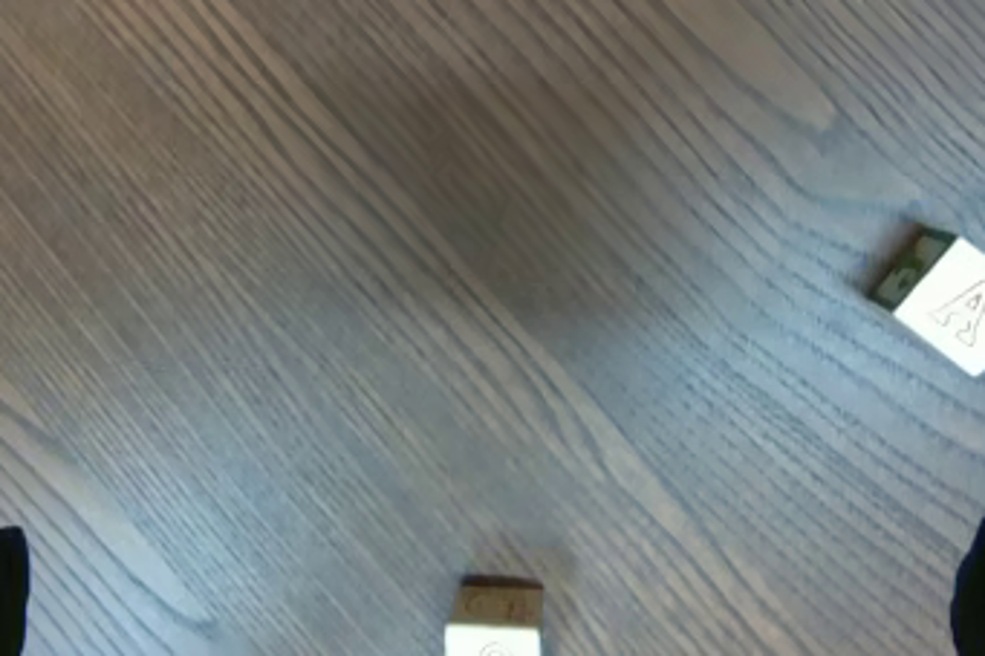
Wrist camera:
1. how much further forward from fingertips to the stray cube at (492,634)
approximately 143 millimeters
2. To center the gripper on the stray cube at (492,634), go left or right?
right
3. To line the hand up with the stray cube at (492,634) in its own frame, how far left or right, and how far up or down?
right by 13 millimeters; down by 175 millimeters
